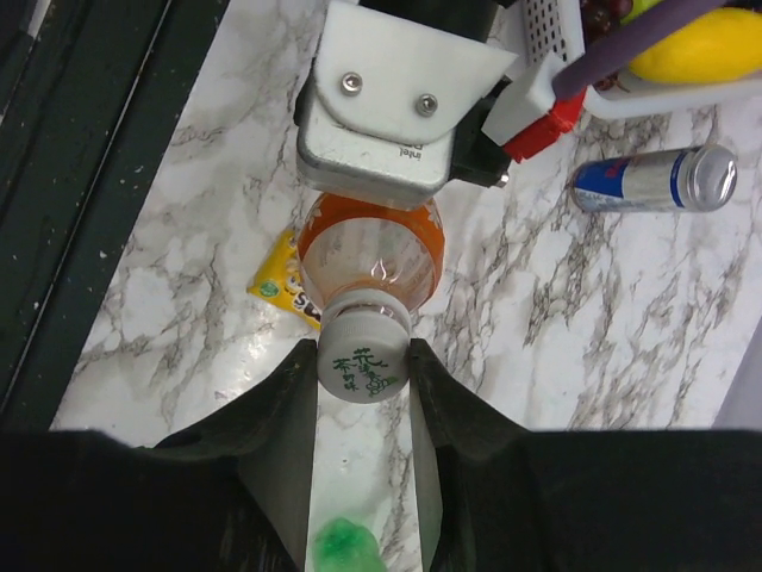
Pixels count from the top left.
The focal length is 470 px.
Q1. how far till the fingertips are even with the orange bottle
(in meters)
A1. 0.031 m

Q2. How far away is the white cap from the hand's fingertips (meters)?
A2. 0.015 m

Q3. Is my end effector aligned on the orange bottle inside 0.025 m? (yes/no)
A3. Yes

